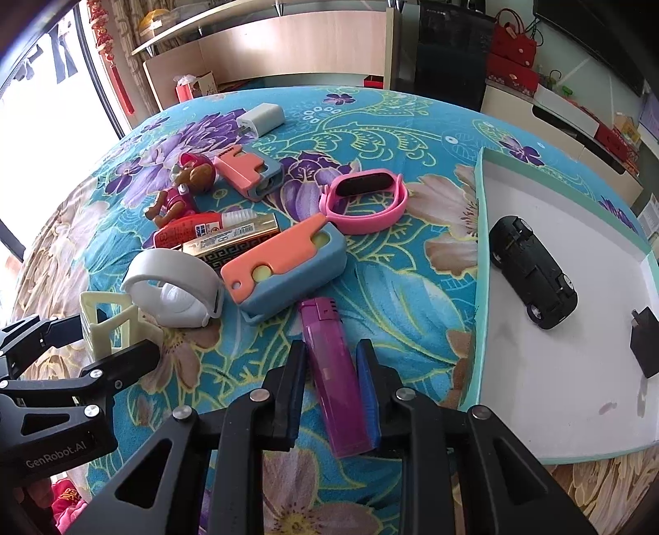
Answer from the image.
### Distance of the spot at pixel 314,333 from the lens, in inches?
The depth is 4.7 inches.

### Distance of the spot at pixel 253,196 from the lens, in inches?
The depth is 7.1 inches.

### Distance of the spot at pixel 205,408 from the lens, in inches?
The depth is 4.2 inches.

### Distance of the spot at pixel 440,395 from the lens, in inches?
The depth is 4.2 inches.

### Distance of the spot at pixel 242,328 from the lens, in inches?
The depth is 5.2 inches.

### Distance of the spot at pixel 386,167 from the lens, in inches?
The depth is 7.8 inches.

